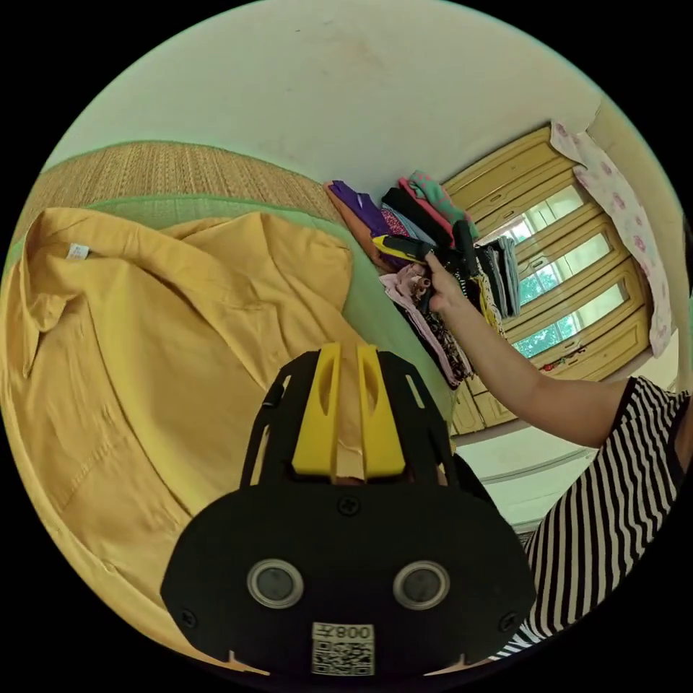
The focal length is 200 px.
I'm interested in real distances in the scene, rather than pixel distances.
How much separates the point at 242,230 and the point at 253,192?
20.4cm

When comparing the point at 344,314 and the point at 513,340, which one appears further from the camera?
the point at 513,340

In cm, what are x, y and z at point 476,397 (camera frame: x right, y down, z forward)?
(108.4, 37.1, 152.0)

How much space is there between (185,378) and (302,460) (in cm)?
17.2

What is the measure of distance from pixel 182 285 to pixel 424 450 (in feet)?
0.894

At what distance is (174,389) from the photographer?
0.146 m

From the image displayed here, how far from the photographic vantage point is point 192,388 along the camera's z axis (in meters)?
0.160

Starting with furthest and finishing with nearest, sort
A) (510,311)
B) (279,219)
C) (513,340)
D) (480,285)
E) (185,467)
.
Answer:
(513,340), (510,311), (480,285), (279,219), (185,467)

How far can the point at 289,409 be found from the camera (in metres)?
0.081

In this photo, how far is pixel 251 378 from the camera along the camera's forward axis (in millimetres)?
210

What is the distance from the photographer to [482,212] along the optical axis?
0.975 metres

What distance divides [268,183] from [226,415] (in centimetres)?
58.2

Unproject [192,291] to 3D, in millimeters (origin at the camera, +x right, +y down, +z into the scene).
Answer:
(-182, -72, 188)

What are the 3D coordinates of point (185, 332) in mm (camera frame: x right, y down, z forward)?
(-174, -23, 173)

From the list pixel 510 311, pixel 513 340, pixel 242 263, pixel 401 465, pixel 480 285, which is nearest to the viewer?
pixel 401 465

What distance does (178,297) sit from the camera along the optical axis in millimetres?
178

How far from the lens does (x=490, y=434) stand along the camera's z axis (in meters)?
1.505

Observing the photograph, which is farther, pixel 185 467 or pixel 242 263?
pixel 242 263

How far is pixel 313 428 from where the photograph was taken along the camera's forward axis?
74mm

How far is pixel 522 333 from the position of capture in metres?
1.146

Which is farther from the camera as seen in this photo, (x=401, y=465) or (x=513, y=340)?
(x=513, y=340)

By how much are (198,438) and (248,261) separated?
0.807 feet

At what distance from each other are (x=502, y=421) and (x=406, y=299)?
166.2 centimetres
